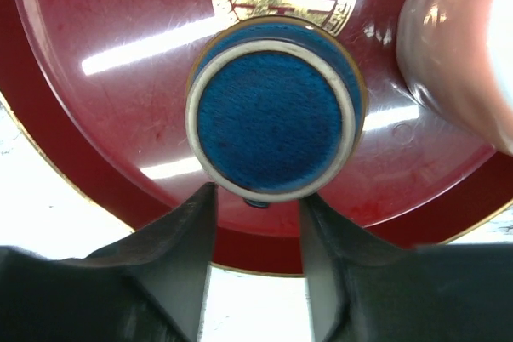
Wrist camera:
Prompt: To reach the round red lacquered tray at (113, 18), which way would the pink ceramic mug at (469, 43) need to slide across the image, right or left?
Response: left

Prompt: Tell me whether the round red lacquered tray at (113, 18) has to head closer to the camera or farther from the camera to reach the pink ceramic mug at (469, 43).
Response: closer

